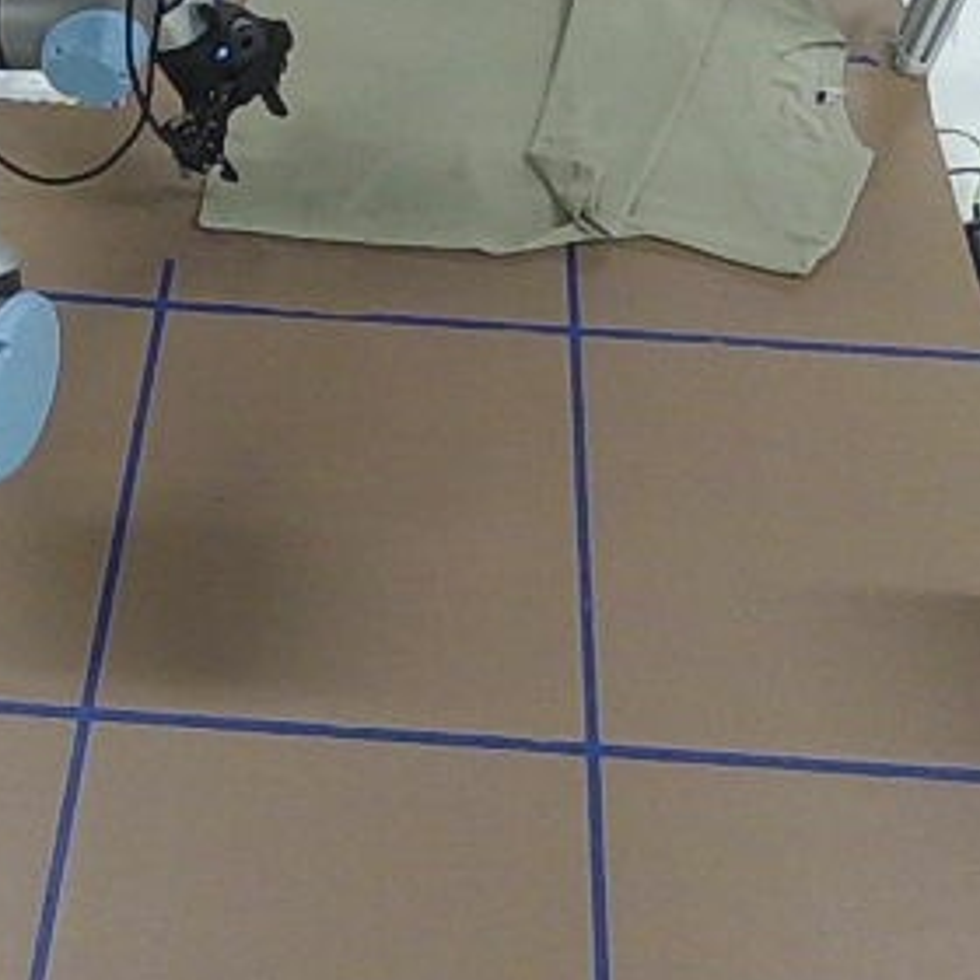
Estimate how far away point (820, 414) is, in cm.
118.6
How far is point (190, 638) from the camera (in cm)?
105.6
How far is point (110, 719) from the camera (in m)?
1.017
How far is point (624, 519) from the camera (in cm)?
111.9
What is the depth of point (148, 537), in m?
1.111
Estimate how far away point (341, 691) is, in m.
1.030
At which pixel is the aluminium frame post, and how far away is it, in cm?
(915, 29), 138.3 cm
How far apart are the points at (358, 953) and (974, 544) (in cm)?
62.3
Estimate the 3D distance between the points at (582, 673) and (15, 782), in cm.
45.3
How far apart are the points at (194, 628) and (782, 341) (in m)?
0.612
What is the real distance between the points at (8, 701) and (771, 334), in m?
0.764
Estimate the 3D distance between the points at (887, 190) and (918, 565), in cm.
43.1
